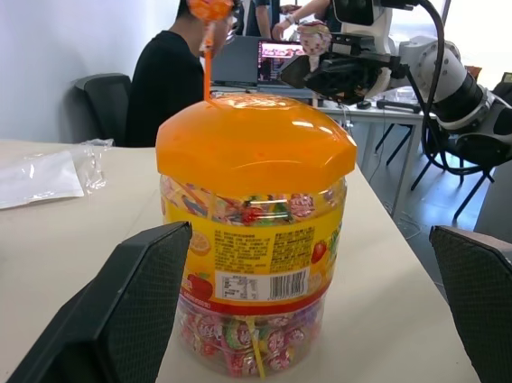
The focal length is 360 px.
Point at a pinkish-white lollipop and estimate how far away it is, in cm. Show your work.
Position in the image: (320, 40)
Opposite edges: (304, 48), (331, 39)
Span in pixels = sqrt((331 - 304)^2 + (48 - 39)^2) = 28 px
Physical span: about 2.6 cm
Distance = focal length * physical span / span in pixels = 360 * 2.6 / 28 = 33.4 cm
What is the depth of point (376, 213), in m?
0.55
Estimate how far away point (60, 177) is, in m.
0.57
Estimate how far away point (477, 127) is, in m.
0.42
